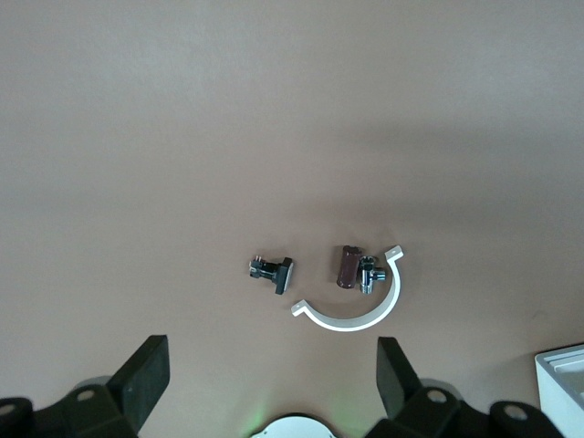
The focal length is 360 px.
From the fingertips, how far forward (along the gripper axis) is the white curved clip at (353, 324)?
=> Along the tool axis, the white curved clip at (353, 324) sits beyond the tool tip by 40.8 centimeters.
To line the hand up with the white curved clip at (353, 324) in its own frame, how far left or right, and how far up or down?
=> Aligning the claw with the white curved clip at (353, 324) in the end effector's frame takes 10.6 centimeters right and 14.1 centimeters down.
